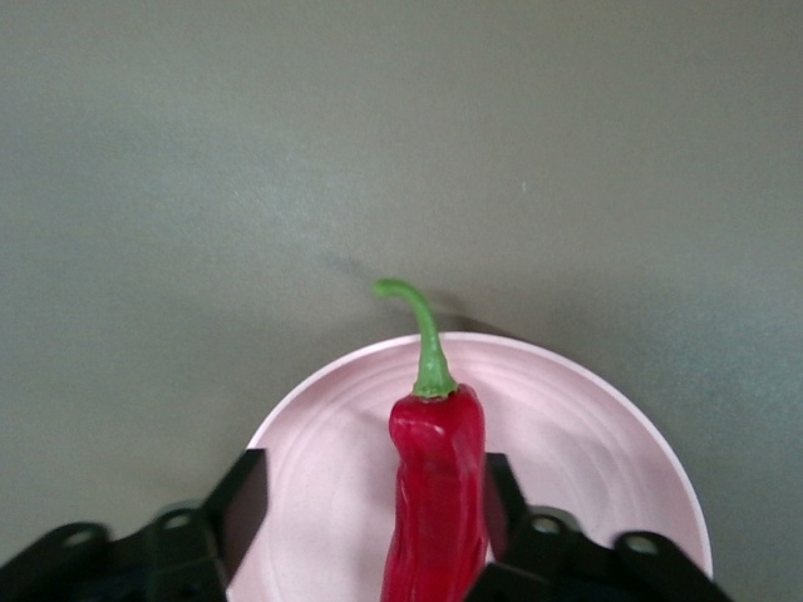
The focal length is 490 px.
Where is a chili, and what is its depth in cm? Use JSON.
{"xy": [436, 491], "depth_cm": 17.4}
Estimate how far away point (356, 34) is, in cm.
21.2
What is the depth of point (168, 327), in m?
0.23
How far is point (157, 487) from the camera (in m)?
0.24
